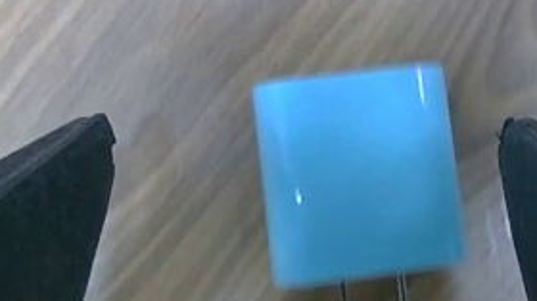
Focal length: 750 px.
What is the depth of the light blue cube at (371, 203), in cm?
15.5
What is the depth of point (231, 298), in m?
0.173
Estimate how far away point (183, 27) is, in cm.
18.3
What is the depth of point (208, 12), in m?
0.184
